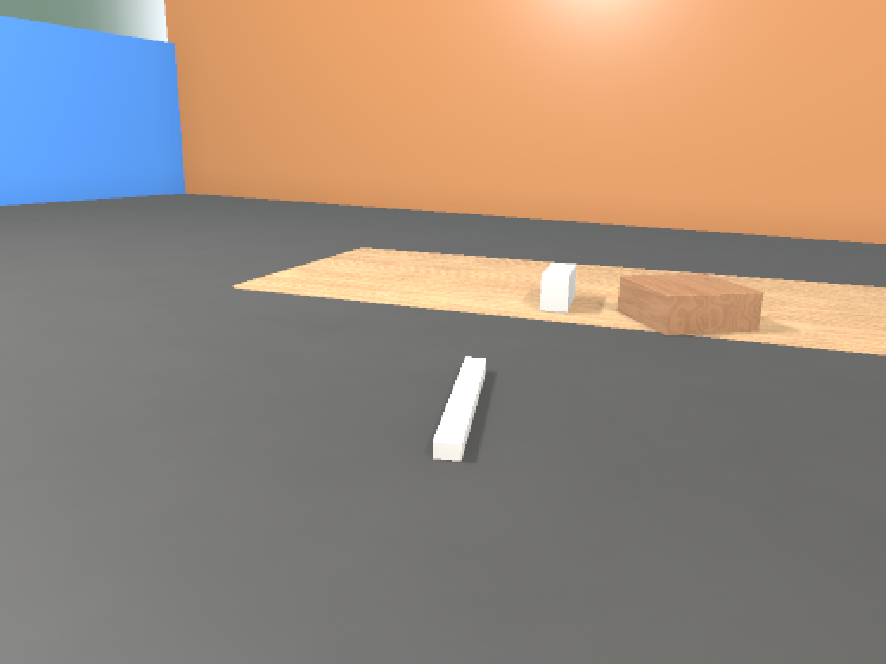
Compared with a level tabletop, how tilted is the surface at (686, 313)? 90°
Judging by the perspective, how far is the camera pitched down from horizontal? 15°
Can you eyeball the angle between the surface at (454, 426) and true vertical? 90°
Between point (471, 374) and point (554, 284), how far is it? 18 cm
